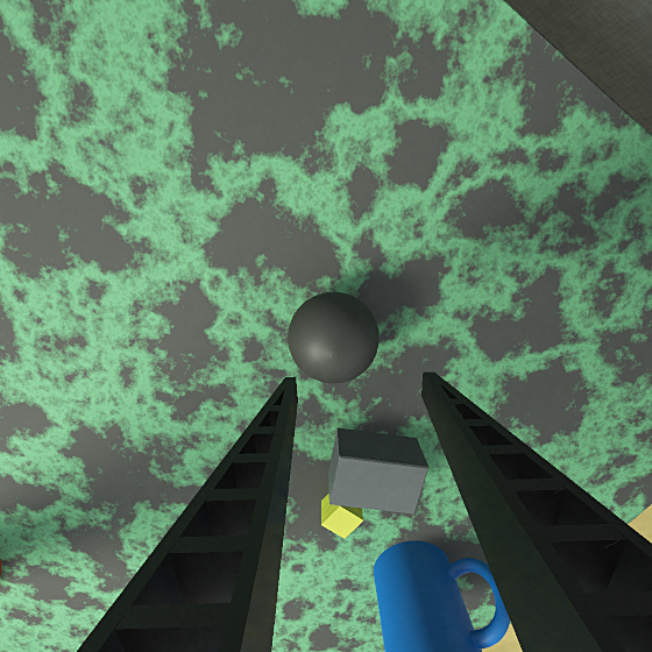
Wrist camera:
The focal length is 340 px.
Moving straight along its axis, the tool tip reaches the level of the cube located at (x=340, y=517) after 2.9 inches.
To be in line with the ball located at (x=333, y=338), the fingertips should slide 0.4 inches to the left.
I need to move sideways to line up with the mug located at (x=431, y=601), and the move is 2.6 inches to the right.
In image space, the end effector points at the cube located at (x=340, y=517) after moving down.
For the fingertips to be even with pixel (x=120, y=526), the arm must advance 3.7 inches.
Relative to the end effector, the block located at (x=376, y=470) falls on the right.
